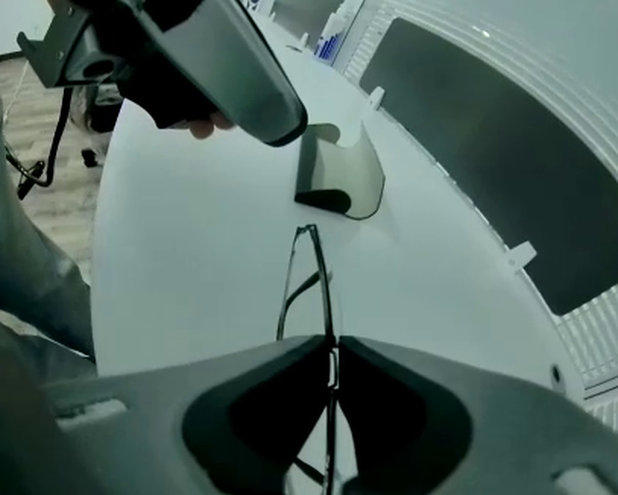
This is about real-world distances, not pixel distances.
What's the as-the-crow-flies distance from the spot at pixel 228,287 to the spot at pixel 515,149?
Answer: 0.49 meters
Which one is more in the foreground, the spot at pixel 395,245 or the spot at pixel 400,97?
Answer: the spot at pixel 395,245
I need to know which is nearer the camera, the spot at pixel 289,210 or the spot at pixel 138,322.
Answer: the spot at pixel 138,322
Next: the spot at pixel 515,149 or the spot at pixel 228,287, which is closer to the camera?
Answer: the spot at pixel 228,287
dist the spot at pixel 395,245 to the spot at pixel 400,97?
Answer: 0.44 meters
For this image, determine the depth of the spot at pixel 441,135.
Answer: 0.41 meters
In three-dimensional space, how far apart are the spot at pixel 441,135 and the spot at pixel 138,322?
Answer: 0.57 meters
